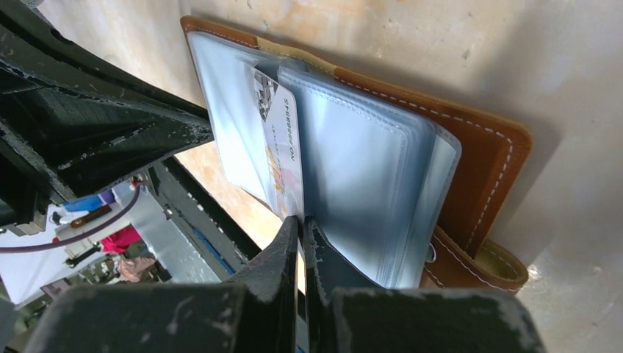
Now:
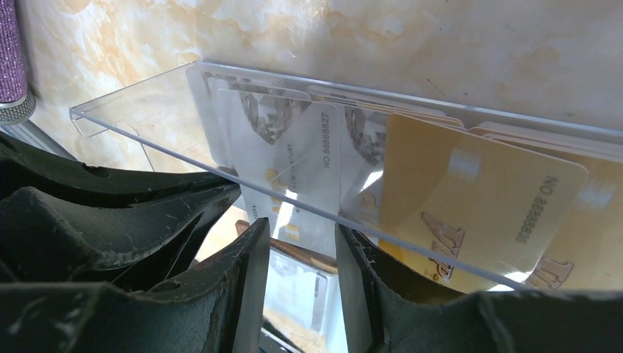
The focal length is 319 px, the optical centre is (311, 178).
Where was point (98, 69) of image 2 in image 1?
out of view
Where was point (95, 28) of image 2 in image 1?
out of view
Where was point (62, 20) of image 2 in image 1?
out of view
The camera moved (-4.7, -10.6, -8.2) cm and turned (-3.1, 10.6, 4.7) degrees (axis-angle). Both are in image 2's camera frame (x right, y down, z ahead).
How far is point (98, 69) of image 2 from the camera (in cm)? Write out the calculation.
In image 1: out of view, so can't triangulate
Estimated depth ≈ 22.5 cm
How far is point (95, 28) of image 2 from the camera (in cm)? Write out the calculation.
In image 1: out of view, so can't triangulate
Estimated depth ≈ 19.6 cm
